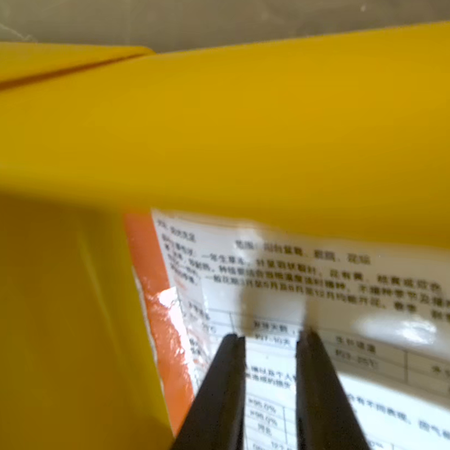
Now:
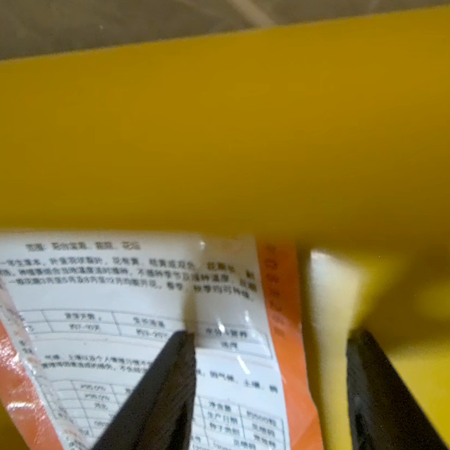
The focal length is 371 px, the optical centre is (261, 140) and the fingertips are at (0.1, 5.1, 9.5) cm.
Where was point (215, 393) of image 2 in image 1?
[418, 447]
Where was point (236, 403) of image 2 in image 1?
out of view
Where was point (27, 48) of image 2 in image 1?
[266, 33]
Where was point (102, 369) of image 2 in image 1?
[279, 387]
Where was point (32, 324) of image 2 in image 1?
[216, 325]
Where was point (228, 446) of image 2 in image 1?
out of view
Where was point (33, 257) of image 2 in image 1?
[239, 255]
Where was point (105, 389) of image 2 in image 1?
[275, 411]
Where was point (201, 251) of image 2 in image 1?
out of view
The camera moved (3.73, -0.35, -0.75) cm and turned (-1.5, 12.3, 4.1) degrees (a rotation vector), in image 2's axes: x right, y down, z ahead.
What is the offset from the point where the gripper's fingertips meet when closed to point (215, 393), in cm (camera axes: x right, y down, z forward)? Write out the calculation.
In image 1: (418, 447)
Lens distortion: small
Corrected for the turn = (418, 447) rotated by (1.5, -12.3, -4.1) degrees = (347, 403)
Parallax in x = 347 - 215 = 132 px
Pixels from centre = 347 - 261 = 86 px
Depth = (focal length * move right - pixels from centre * move ahead) / parallax = (371 * 3.73 - 86 * (-0.75)) / 132 = (1383.83 - (-64.5)) / 132 = 1448.33 / 132 = 11.0 cm
Right of the camera ≈ -1.4 cm
Down from the camera ≈ 7.0 cm
From the fingertips = (right, down, depth) - fingertips = (-1.4, 7.0, 11.0) - (0.1, 5.1, 9.5) = (-1.5, 1.9, 1.5) cm
If I closed now, would that point be between the fingertips? no
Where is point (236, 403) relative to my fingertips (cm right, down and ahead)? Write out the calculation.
In image 1: out of view, so can't triangulate
Estimated depth ≈ 10.9 cm
Right of the camera ≈ -0.7 cm
Down from the camera ≈ 7.2 cm
From the fingertips = (right, down, depth) - fingertips = (-0.7, 7.2, 10.9) - (0.1, 5.1, 9.5) = (-0.8, 2.1, 1.4) cm
If I closed now, would that point be between the fingertips? no
